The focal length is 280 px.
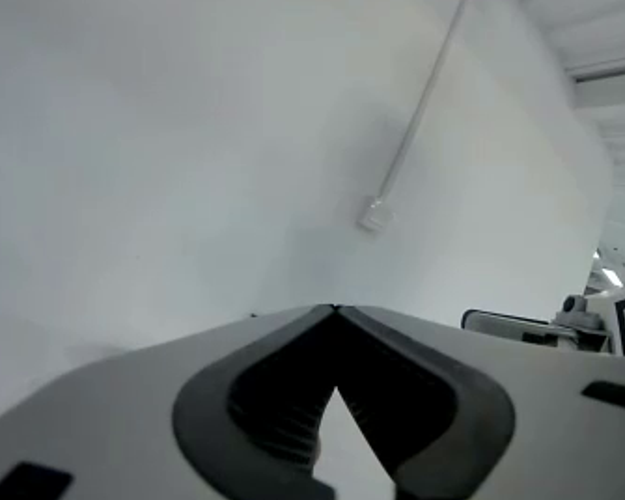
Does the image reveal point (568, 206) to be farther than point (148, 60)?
Yes

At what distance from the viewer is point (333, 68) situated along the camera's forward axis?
2.187 feet

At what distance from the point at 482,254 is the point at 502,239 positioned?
5.75 inches

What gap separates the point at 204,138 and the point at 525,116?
133.2cm

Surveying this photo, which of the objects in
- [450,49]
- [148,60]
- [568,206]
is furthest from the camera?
[568,206]

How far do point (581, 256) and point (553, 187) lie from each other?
2.412ft

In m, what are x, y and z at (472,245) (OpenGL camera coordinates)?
(0.623, -0.007, -1.016)

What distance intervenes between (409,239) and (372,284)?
0.19m

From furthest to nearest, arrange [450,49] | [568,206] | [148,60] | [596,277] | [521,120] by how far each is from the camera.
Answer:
[596,277] → [568,206] → [521,120] → [450,49] → [148,60]

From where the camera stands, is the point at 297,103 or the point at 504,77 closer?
the point at 297,103

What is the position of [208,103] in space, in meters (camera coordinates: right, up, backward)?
(-0.266, 0.343, -0.608)

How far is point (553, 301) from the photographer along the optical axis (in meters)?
1.40

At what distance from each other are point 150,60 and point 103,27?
0.527 feet

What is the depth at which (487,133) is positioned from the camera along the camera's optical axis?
35.79 inches

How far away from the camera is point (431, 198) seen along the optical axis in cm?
88.9

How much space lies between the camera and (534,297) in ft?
4.25

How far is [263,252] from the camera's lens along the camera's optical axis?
75.8 cm

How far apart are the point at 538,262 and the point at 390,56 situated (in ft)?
4.21

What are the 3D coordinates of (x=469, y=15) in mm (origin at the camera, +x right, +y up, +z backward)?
(620, 893, -744)

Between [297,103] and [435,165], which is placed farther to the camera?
[435,165]

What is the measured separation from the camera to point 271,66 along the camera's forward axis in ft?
2.04

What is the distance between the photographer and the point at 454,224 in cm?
95.4

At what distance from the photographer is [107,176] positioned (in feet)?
1.94
